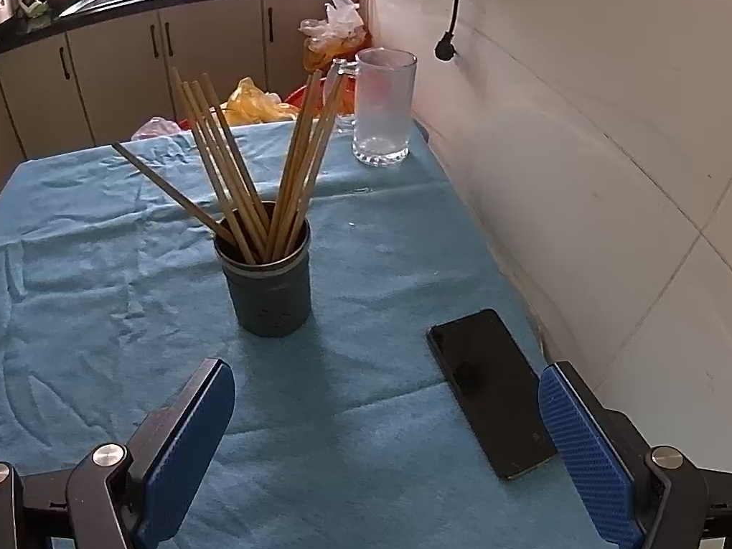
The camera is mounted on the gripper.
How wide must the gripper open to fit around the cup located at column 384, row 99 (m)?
Approximately 0.07 m
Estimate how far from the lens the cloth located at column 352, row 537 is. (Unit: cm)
Approximately 27 cm
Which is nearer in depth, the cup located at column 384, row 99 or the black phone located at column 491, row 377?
The black phone
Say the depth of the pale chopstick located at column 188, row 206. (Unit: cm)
Approximately 32 cm
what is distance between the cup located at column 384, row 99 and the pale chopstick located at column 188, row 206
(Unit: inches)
Approximately 13 in
